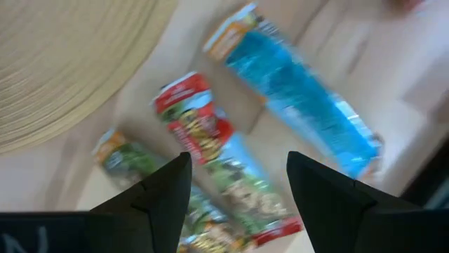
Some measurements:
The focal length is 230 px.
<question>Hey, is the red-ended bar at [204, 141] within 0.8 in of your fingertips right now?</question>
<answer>no</answer>
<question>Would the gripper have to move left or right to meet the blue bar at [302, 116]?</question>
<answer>right</answer>
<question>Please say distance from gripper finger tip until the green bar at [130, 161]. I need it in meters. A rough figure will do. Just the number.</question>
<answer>0.07</answer>
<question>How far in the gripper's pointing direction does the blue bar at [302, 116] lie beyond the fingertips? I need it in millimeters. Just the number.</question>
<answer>30</answer>
